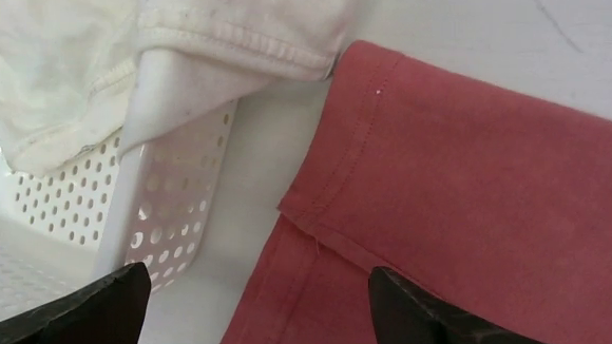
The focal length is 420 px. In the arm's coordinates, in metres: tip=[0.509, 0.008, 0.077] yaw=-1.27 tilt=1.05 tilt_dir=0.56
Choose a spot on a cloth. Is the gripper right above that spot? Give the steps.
Cloth: at (461, 183)
Spot straight below the gripper: (308, 275)
Error right in the image: about 0.069 m
Error up in the image: about 0.038 m
Image right, in the arm's axes = (cos(yaw), sin(yaw)) = (cos(-1.27), sin(-1.27)) = (0.296, -0.955)
Image up, in the arm's axes = (-sin(yaw), cos(yaw)) = (0.955, 0.296)
Move = error right * image right + error up * image up = 0.069 * (0.296, -0.955) + 0.038 * (0.955, 0.296) = (0.057, -0.055) m
Target = tip + move = (0.509, 0.008) + (0.057, -0.055) = (0.566, -0.047) m
Distance to move = sqrt(0.057^2 + (-0.055)^2) = 0.079 m
Lined up (within 0.02 m)? 0.079 >= 0.02, so no
